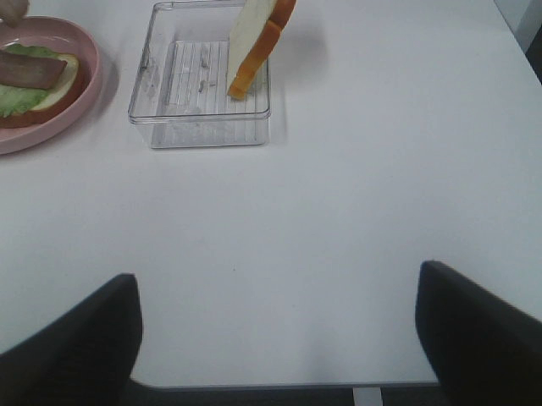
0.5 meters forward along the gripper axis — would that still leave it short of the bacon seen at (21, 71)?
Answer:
No
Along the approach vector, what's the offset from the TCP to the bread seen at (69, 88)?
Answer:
36 centimeters
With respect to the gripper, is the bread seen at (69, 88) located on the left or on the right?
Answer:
Left
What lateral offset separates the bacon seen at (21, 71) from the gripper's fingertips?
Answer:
Left 26 centimeters
